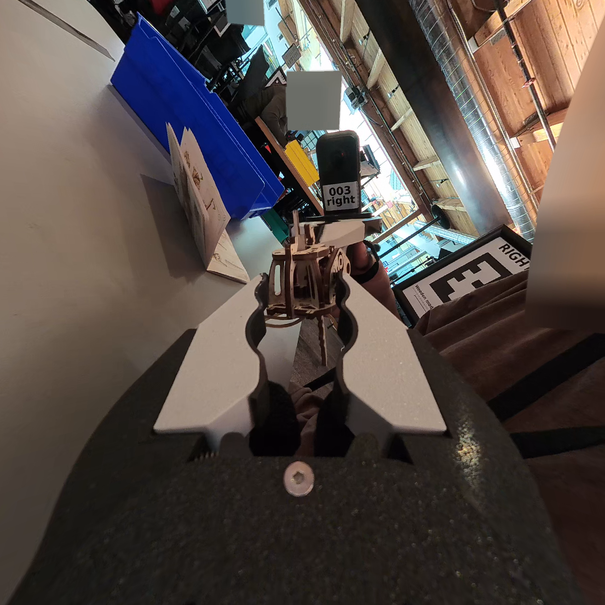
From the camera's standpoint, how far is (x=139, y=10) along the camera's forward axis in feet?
6.440

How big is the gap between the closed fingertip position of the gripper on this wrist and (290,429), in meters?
0.150

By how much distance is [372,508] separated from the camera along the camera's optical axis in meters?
0.046

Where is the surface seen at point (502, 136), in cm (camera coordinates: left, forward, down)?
(-239.8, 303.9, -198.6)

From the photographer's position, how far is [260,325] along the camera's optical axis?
0.108 meters

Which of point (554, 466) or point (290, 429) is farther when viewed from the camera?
point (290, 429)

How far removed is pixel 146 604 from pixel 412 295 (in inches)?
28.72

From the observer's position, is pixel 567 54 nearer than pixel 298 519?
No

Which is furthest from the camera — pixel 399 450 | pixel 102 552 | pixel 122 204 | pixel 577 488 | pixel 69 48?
pixel 69 48

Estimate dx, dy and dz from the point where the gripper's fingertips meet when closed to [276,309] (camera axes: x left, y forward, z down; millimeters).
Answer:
(15, -7, 19)

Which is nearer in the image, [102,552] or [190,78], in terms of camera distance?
[102,552]

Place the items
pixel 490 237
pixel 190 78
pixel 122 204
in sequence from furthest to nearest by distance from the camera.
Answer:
pixel 490 237
pixel 190 78
pixel 122 204

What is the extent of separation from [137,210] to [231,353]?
281mm

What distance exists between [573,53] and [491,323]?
13.332 ft

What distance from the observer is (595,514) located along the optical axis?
0.135m

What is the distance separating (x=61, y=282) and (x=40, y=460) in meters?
0.110

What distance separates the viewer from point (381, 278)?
0.296 meters

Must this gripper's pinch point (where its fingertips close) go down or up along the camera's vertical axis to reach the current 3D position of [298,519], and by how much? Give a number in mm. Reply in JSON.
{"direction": "down", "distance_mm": 52}

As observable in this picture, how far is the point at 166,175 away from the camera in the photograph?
383mm

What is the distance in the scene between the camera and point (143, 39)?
366mm

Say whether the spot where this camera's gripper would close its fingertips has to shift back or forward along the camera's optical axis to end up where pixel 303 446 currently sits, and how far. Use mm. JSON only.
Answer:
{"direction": "forward", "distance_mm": 122}

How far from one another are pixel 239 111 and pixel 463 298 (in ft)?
6.631

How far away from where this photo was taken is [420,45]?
3.147 m

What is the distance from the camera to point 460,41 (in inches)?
108.19

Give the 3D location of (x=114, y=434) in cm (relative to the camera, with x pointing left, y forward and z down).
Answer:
(4.5, 6.1, 3.2)

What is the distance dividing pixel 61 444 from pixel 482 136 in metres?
4.260

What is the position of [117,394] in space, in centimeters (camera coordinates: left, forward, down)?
(11.9, 16.2, 5.9)
